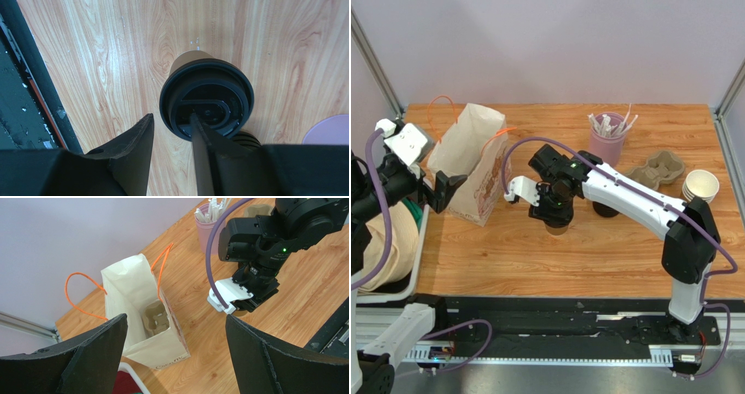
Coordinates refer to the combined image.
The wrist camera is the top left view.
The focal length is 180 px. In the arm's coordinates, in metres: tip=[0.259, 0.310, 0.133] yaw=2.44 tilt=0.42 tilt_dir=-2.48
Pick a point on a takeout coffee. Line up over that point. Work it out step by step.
Takeout coffee: pixel (213, 88)
Where the gripper would land: (171, 116)
Error right in the picture ≈ 0.034 m
Error up in the picture ≈ 0.025 m
Picture right, in the arm's axes = (cos(yaw), sin(yaw)) = (cos(2.44), sin(2.44)) = (-0.764, 0.645)
Picture up, in the arm's axes = (-sin(yaw), cos(yaw)) = (-0.645, -0.764)
Move = error right · picture right + error up · picture up = 0.034 · (-0.764, 0.645) + 0.025 · (-0.645, -0.764) = (-0.042, 0.003) m
Goal = tip + move = (0.259, 0.310) + (-0.042, 0.003) = (0.217, 0.313) m
Length of the move = √((-0.042)² + 0.003²) = 0.042 m
Lined up to begin with (within 0.02 m)? 0.042 ≥ 0.02, so no
